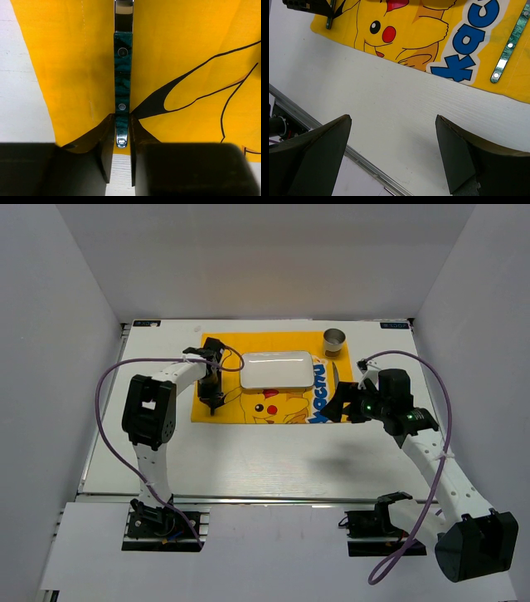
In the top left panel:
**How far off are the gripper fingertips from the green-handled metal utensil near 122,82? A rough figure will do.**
Measured from the fingertips, the green-handled metal utensil near 122,82 is 4cm away.

